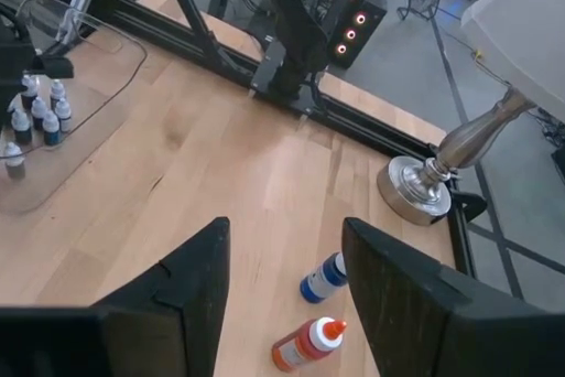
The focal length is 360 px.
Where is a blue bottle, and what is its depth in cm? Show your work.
Location: (326, 279)
Endpoints: (316, 268), (335, 291)
Size in the image = sqrt((335 - 316)**2 + (291 - 268)**2) = 30 px
Real size ~ 3.3 cm
Distance from the camera = focal length * real size / size in the image = 360 * 3.3 / 30 = 39.6 cm
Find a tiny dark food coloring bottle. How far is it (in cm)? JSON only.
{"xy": [12, 151], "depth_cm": 39.1}
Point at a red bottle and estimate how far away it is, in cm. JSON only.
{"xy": [311, 343], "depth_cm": 33.0}
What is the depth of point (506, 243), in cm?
205.8
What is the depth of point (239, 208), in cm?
49.7
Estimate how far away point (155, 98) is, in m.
0.574
